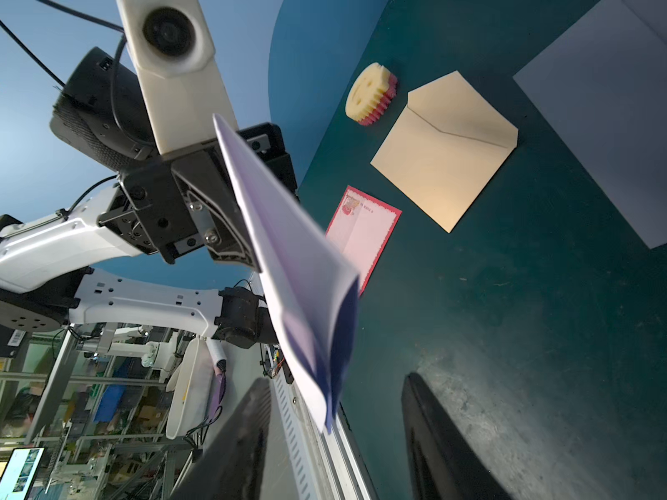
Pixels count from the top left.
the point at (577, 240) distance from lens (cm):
23.7
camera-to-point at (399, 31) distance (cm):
53.8
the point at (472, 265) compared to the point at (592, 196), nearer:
point at (592, 196)
